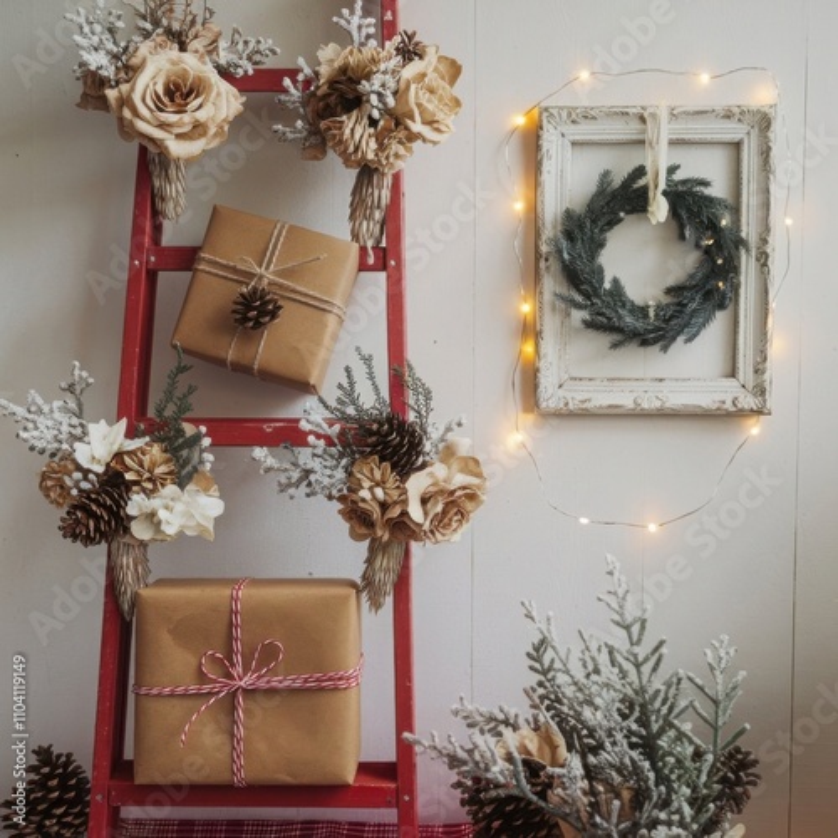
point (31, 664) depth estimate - 2.00 m.
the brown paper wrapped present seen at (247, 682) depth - 1.76 m.
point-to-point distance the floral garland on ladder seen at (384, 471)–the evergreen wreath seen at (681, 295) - 0.50 m.
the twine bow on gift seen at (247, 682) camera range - 1.76 m.
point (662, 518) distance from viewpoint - 1.98 m.
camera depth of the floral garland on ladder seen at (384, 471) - 1.73 m.
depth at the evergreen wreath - 1.94 m.
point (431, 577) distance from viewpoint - 1.99 m.
